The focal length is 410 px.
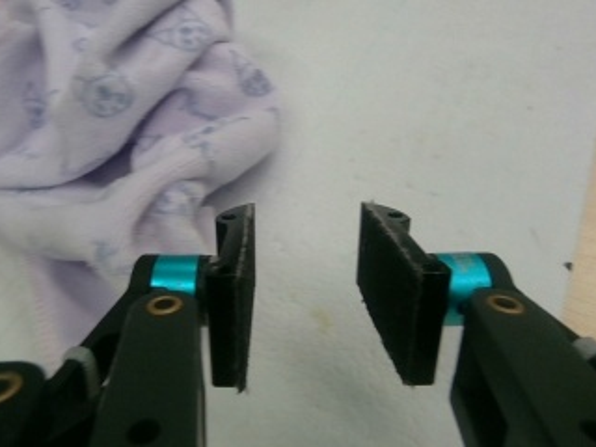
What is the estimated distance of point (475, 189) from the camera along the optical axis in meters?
0.18

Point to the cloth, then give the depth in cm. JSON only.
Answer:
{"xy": [103, 120], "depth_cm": 17.4}

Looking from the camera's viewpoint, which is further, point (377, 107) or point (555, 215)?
point (377, 107)

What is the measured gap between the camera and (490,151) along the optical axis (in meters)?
0.19

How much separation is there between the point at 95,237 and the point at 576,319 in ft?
0.56

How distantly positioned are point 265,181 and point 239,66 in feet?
0.18

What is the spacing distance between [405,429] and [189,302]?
0.09 meters

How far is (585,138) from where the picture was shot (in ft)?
0.62

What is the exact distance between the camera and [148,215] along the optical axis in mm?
159

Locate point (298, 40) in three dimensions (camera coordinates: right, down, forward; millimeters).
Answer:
(0, -129, 284)

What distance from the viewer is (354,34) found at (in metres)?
0.28

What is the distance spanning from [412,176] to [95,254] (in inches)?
5.50

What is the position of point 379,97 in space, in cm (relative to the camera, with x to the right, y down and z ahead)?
(4.5, -7.0, 22.9)

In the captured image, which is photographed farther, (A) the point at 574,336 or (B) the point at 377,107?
(B) the point at 377,107

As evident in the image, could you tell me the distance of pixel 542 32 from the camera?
9.52 inches

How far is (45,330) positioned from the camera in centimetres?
16.8

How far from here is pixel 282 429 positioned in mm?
132

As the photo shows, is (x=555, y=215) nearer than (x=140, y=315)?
No
